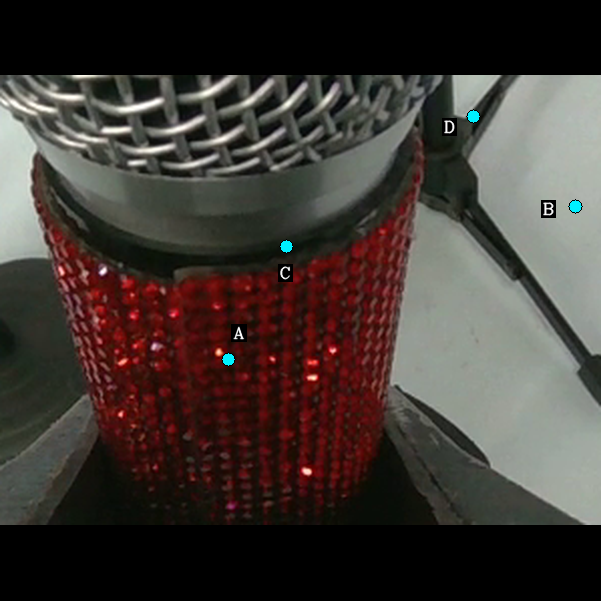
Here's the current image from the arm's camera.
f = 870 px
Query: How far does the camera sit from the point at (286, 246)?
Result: 8.0 cm from the camera.
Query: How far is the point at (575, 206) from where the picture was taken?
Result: It's roughly 39.5 cm from the lens.
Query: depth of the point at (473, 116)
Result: Its depth is about 40.0 cm.
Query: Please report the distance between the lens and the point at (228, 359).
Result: 8.7 cm from the camera.
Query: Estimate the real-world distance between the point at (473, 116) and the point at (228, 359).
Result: approx 33.7 cm
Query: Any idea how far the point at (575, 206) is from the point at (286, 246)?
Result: Somewhere around 34.0 cm.
